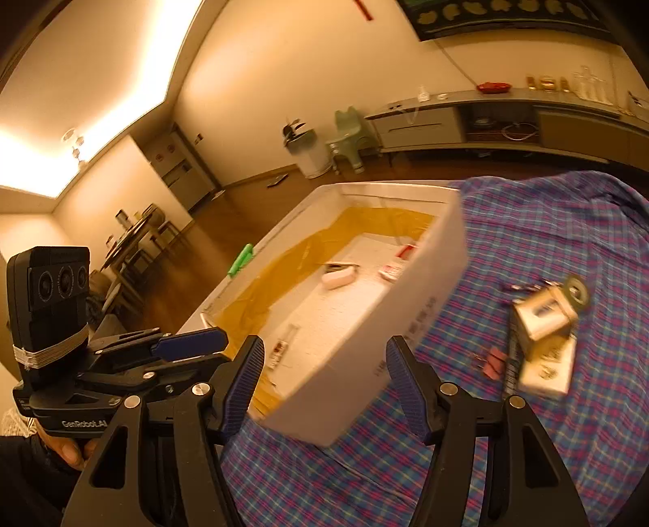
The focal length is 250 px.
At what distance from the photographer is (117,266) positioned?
90.52 inches

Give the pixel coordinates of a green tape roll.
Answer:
[576,290]

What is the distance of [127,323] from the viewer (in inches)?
95.10

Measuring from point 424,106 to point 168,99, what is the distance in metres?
4.385

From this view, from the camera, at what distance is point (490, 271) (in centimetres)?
28.5

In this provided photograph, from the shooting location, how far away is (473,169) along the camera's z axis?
1.264 meters

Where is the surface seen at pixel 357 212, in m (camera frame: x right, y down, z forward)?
(0.057, -0.105, 0.423)

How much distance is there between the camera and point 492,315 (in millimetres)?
245

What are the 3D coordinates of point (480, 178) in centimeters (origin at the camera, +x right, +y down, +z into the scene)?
(31.6, -19.1, 40.5)

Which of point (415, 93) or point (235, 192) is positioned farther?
point (235, 192)

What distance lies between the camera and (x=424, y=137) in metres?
1.318

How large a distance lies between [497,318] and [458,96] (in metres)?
1.474

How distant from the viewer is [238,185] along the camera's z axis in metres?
4.183

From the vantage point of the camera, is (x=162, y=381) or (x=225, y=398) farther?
(x=162, y=381)

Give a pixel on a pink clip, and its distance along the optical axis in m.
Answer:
(495, 363), 0.203 m

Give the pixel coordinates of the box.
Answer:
(381,343)

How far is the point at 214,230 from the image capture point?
292.1 centimetres

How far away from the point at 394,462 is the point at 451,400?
19.3 cm

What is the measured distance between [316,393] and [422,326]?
5.77 inches

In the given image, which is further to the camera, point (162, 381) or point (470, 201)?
point (470, 201)
